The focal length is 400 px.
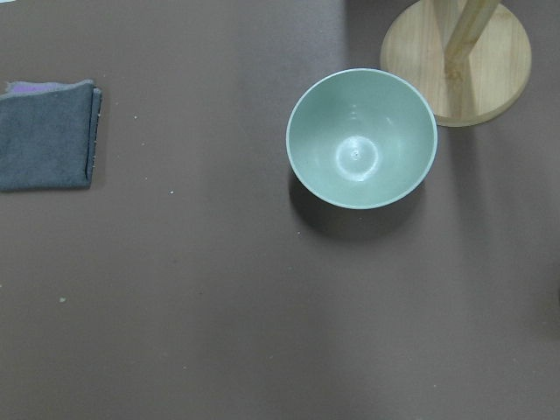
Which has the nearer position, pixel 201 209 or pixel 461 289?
pixel 461 289

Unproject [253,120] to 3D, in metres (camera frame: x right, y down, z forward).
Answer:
(-0.030, -0.097, 0.442)

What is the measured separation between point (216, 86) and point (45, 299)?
29.7 centimetres

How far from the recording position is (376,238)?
0.401 meters

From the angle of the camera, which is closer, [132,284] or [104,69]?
[132,284]

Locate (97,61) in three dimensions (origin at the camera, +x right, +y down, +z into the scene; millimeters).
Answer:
(-219, -176, 483)

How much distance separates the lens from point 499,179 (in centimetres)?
39.7

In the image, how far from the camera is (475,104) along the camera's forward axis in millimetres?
404

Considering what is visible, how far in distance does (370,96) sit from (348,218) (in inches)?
4.80

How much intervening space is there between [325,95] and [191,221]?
18.8 centimetres

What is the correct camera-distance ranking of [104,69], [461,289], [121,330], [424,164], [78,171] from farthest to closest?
[104,69] → [78,171] → [121,330] → [461,289] → [424,164]

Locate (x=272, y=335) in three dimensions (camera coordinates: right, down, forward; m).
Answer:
(-0.008, 0.124, 0.395)

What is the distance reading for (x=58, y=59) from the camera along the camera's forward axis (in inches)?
19.29

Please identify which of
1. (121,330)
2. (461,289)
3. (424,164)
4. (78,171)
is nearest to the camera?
(424,164)

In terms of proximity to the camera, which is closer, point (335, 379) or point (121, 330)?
point (335, 379)

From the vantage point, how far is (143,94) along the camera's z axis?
0.466m

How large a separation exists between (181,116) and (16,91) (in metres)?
0.208

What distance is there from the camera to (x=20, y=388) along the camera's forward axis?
0.416 meters

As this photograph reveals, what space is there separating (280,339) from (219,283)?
0.082 m

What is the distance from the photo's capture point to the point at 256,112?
444 mm

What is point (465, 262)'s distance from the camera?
38.6 cm

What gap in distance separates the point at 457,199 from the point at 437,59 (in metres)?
0.147

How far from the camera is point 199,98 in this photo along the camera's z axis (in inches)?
17.95
